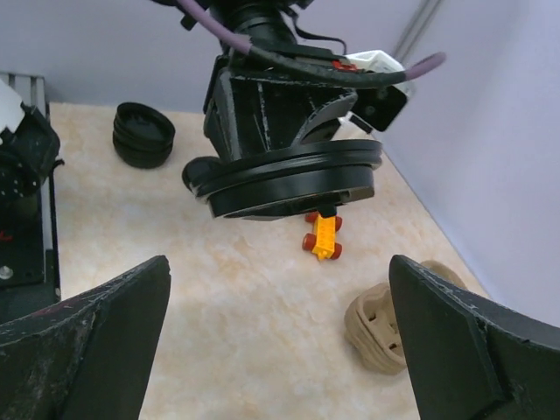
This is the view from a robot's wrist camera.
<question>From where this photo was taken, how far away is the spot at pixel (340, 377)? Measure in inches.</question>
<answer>19.6in, roughly.</answer>
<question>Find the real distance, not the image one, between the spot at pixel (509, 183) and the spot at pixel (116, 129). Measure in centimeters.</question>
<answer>Straight line: 69.8cm.</answer>
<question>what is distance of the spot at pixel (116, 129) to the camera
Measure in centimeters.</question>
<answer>Somewhere near 57.4cm.</answer>
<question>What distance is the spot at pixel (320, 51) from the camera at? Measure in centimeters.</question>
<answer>I'd estimate 26.2cm.</answer>
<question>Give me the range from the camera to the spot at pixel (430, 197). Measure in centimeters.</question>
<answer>About 85.7cm from the camera.</answer>
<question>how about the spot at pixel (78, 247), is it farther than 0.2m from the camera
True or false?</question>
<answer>true</answer>
